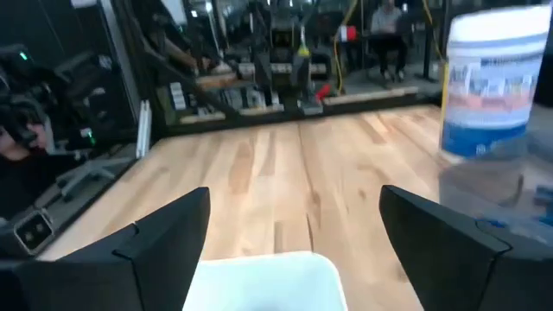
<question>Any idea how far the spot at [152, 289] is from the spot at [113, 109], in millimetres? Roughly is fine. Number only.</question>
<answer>836</answer>
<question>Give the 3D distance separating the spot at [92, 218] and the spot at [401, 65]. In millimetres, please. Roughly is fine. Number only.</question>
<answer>4823</answer>
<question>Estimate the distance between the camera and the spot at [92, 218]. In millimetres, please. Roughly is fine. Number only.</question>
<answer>444</answer>
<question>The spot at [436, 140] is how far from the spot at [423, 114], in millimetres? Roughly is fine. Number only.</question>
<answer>159</answer>
